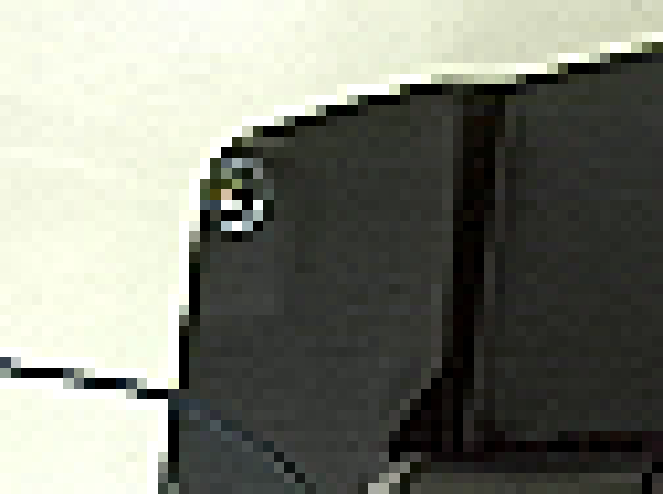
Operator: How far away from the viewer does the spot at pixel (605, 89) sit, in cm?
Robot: Approximately 56.7 centimetres.
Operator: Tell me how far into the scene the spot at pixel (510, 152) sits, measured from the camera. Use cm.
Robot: Approximately 59.5 centimetres.
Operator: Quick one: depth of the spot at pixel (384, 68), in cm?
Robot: Approximately 96.6 centimetres.
